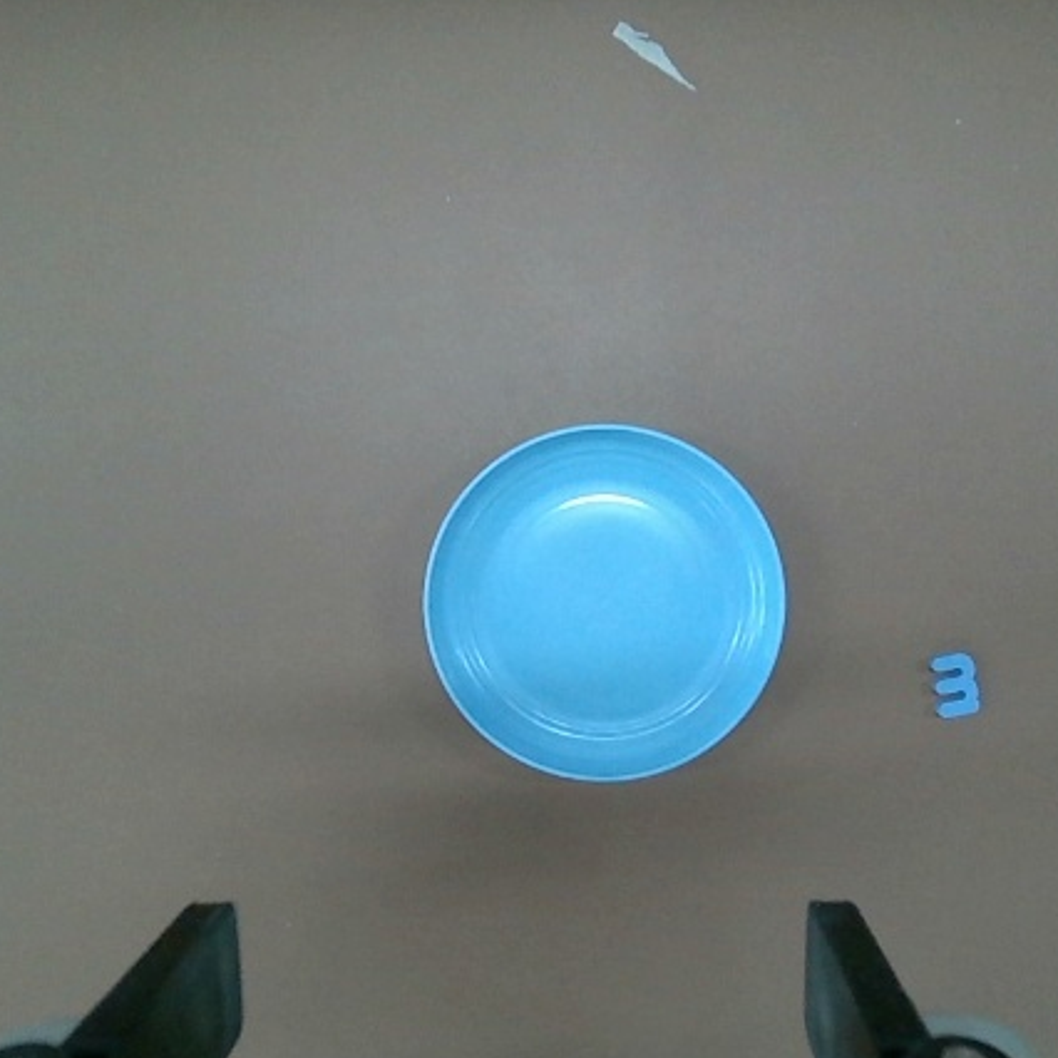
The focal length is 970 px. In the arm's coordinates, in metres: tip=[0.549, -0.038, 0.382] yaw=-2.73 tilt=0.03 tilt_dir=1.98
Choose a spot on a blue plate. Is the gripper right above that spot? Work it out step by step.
Blue plate: pixel (607, 602)
Going straight down, the gripper lands at: (569, 587)
Gap right in the picture ≈ 0.021 m
Gap up in the picture ≈ -0.008 m
Picture right, in the arm's axes = (cos(yaw), sin(yaw)) = (cos(-2.73), sin(-2.73)) = (-0.916, -0.400)
Picture up, in the arm's axes = (-sin(yaw), cos(yaw)) = (0.400, -0.916)
Move = gap right × picture right + gap up × picture up = 0.021 × (-0.916, -0.400) + (-0.008) × (0.400, -0.916) = (-0.022, -0.001) m
Target = tip + move = (0.549, -0.038) + (-0.022, -0.001) = (0.527, -0.039) m
Distance to move = √((-0.022)² + (-0.001)²) = 0.022 m
Lined up (within 0.02 m)? 0.022 ≥ 0.02, so no
